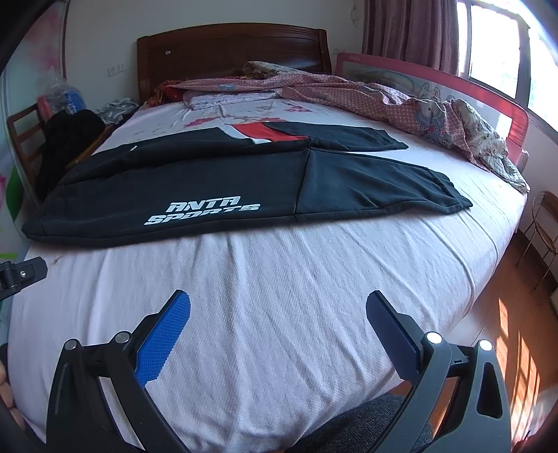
Find the difference in distance from the camera, the surface at (128, 113) versus the surface at (267, 233). [mm]

Around 897 millimeters, I think.

Depth comparison between the rumpled pink patterned quilt at (401, 101) and the surface at (190, 401): which is farther?

The rumpled pink patterned quilt at (401, 101).

Find the distance between the surface at (351, 92) and the camera. [mm]

About 756 millimeters from the camera.

